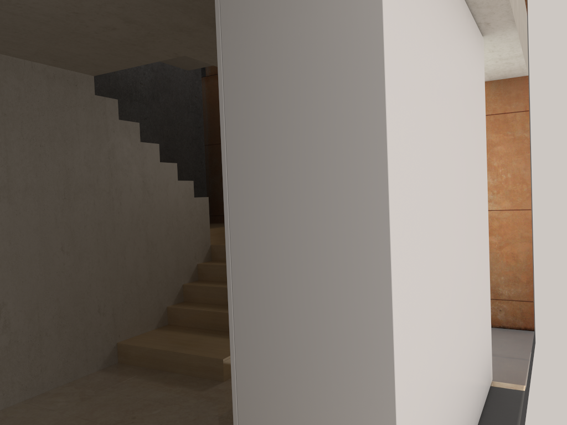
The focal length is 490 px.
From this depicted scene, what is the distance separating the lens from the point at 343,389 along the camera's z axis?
1.55 meters

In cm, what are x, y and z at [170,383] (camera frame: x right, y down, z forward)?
(-87, 132, 380)

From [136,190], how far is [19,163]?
1145mm

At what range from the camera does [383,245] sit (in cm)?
147

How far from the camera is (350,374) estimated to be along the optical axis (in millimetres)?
1539

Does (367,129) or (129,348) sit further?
(129,348)

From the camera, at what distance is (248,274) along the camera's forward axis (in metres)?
1.71

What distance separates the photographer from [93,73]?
408cm

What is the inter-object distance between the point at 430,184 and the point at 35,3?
7.44 ft

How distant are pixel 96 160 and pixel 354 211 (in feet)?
10.7

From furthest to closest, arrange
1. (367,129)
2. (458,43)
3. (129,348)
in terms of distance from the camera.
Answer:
(129,348) > (458,43) > (367,129)

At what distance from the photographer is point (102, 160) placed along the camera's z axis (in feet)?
13.9

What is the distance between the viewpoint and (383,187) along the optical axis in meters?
1.46

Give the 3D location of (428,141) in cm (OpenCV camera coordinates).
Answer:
(56, -28, 191)

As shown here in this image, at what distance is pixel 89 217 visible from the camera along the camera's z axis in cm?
411

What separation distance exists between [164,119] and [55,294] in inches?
114

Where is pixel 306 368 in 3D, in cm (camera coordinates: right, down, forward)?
(8, 51, 161)

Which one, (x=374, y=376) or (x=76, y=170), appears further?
(x=76, y=170)

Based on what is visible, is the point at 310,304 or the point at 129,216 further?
the point at 129,216

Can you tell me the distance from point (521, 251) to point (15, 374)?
4587 millimetres

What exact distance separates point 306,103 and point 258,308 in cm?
71

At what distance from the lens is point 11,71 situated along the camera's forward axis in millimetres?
3541

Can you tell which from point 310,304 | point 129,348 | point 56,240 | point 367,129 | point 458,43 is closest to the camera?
point 367,129
